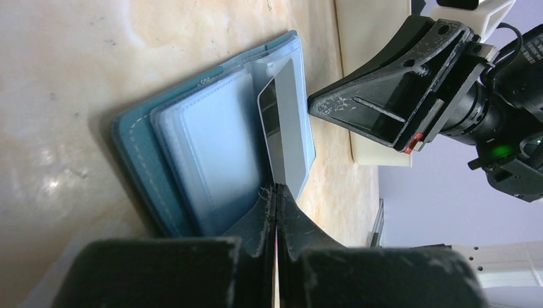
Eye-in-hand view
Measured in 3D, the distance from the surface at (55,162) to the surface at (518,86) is 31 cm.
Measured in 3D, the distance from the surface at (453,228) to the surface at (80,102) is 94 cm.
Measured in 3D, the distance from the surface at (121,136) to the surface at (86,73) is 2 cm.
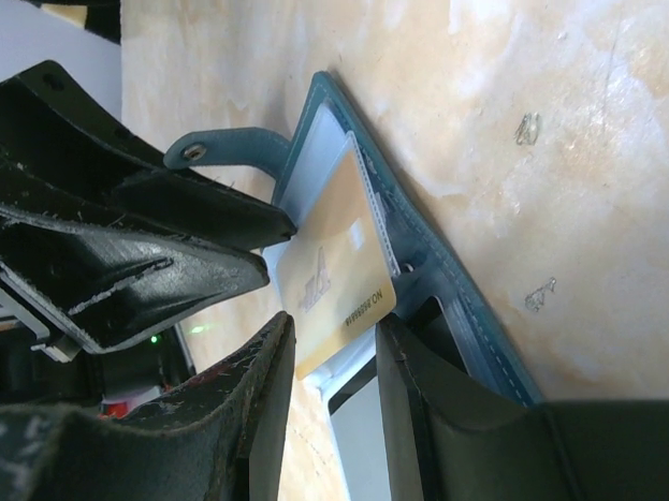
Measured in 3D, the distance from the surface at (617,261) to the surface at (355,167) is 8 cm.
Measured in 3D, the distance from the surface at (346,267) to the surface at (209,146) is 8 cm.
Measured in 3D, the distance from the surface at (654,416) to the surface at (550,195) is 8 cm.
